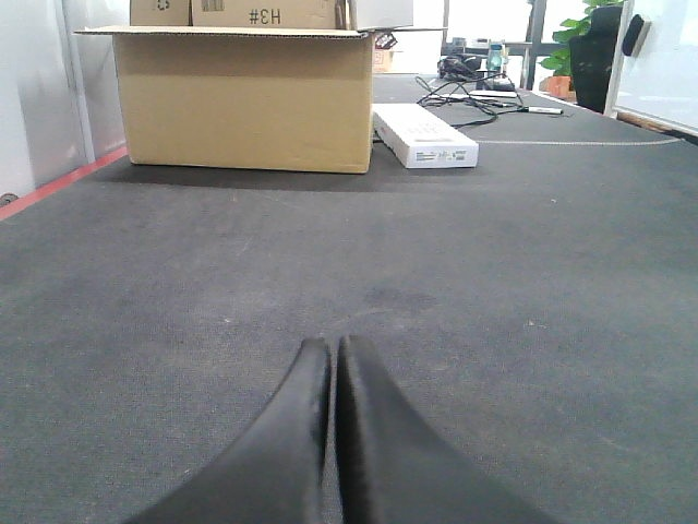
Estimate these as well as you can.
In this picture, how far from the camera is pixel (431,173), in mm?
1005 millimetres.
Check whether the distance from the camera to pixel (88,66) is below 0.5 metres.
No.
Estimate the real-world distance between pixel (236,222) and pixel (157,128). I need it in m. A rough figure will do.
0.36 metres.
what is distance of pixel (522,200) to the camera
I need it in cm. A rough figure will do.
85 centimetres.
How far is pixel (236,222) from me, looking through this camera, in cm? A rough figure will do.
75 centimetres.
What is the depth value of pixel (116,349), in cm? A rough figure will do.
45 centimetres.
